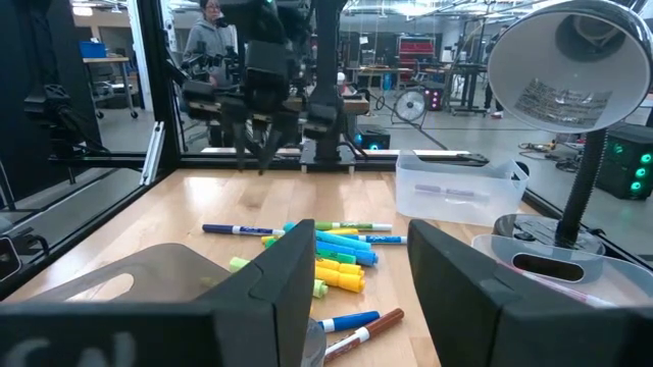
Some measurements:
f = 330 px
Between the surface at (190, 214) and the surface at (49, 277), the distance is 21.5 cm.
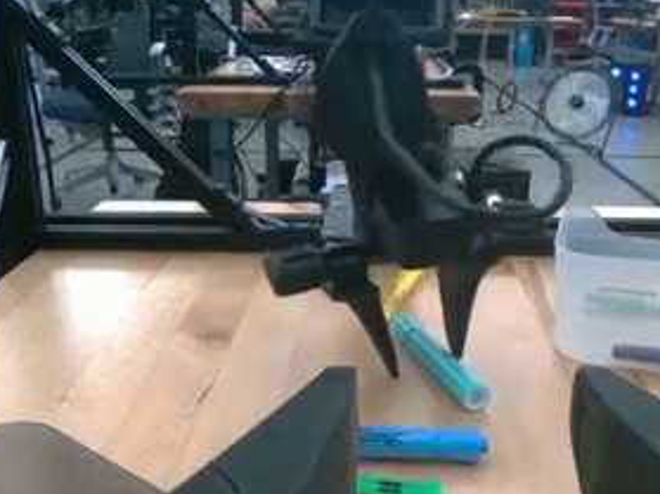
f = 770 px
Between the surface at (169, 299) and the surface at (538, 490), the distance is 40.9 cm.
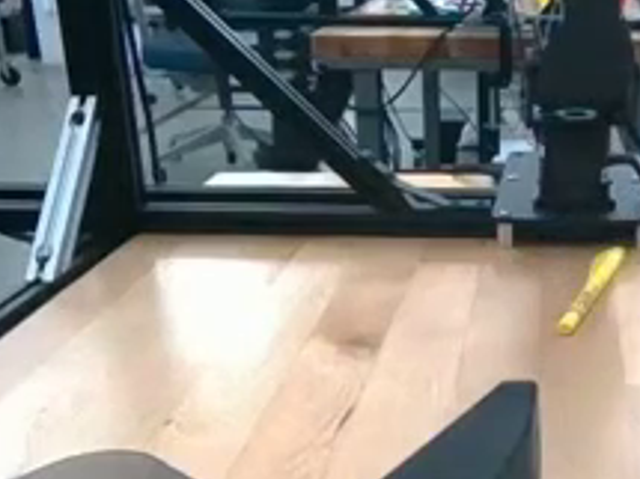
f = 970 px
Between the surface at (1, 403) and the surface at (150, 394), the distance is 8.4 cm.
